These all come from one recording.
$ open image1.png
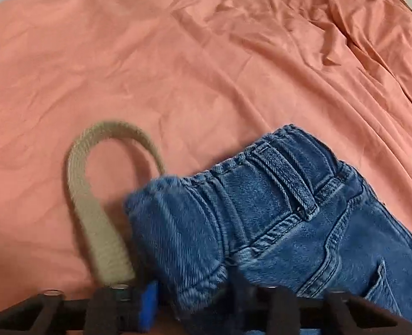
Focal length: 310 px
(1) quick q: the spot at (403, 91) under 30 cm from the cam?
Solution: No.
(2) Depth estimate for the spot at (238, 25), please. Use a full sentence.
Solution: Relative to the camera, the spot at (238, 25) sits at a depth of 37.7 cm.
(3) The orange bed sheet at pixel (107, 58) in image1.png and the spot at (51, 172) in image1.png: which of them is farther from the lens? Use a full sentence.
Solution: From the camera's viewpoint, the farther of the orange bed sheet at pixel (107, 58) in image1.png and the spot at (51, 172) in image1.png is the orange bed sheet at pixel (107, 58) in image1.png.
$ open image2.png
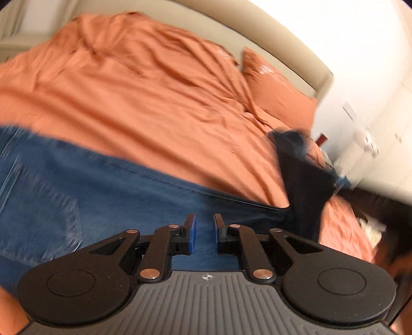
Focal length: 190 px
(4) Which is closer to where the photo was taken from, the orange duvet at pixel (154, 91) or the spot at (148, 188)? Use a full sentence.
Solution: Between the orange duvet at pixel (154, 91) and the spot at (148, 188), the one that comes first in depth is the spot at (148, 188).
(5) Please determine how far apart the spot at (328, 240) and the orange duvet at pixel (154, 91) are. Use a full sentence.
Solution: A string stretched from the spot at (328, 240) to the orange duvet at pixel (154, 91) would measure 72.2 cm.
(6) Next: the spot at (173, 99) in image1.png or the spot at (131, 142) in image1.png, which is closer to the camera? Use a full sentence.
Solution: The spot at (173, 99) in image1.png and the spot at (131, 142) in image1.png differ in depth, and the closer of them is the spot at (131, 142) in image1.png.
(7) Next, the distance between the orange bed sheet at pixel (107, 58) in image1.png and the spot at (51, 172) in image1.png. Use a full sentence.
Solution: The real-world distance between the orange bed sheet at pixel (107, 58) in image1.png and the spot at (51, 172) in image1.png is approximately 11.3 cm.
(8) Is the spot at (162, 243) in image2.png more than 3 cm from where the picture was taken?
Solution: Yes.
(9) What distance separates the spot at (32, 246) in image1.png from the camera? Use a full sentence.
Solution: From the look of it, the spot at (32, 246) in image1.png is 12.3 cm from the camera.
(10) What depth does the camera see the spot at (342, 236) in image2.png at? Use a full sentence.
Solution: The spot at (342, 236) in image2.png sits 54.5 cm from the camera.
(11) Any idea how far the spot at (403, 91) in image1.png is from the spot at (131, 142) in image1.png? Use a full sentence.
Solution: The spot at (131, 142) in image1.png lies at a distance from the spot at (403, 91) in image1.png of about 65.9 cm.
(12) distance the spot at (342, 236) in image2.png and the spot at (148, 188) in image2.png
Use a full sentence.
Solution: The estimated distance from the spot at (148, 188) in image2.png to the spot at (342, 236) in image2.png is 68.0 cm.
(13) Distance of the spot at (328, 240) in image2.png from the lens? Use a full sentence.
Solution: From where the picture was taken, the spot at (328, 240) in image2.png is about 47.9 cm away.
